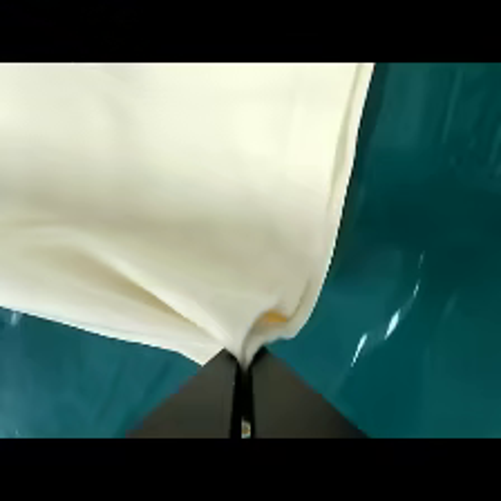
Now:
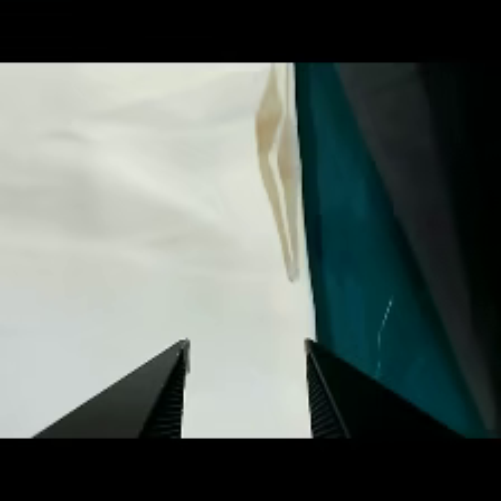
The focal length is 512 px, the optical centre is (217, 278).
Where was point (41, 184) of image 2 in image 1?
out of view
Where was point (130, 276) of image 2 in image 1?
out of view
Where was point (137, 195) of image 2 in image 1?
out of view
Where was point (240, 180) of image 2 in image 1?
out of view
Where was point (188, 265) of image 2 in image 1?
out of view
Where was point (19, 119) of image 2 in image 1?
out of view
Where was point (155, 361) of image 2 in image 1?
on the gripper
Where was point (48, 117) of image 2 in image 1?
out of view
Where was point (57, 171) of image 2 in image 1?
out of view
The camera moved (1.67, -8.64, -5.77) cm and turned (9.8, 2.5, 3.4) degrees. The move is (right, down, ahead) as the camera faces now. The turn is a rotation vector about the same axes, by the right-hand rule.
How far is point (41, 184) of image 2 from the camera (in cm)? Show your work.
Match in image 1: out of view, so can't triangulate
Depth by eye ≈ 28.5 cm
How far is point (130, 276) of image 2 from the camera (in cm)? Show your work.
Match in image 1: out of view, so can't triangulate
Depth by eye ≈ 28.7 cm
